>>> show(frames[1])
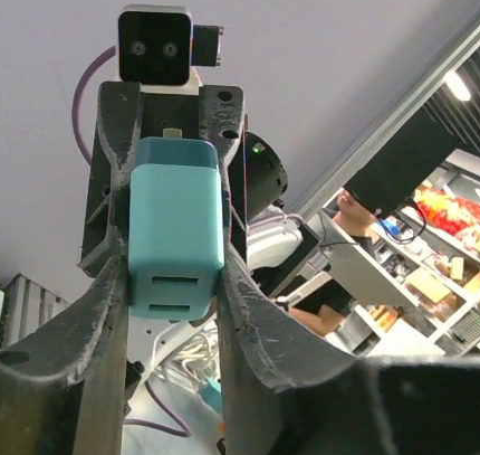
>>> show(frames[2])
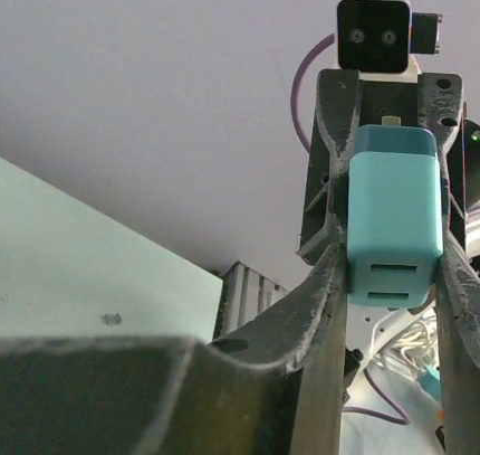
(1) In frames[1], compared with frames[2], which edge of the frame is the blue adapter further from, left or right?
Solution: Right
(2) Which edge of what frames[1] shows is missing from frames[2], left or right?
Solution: Right
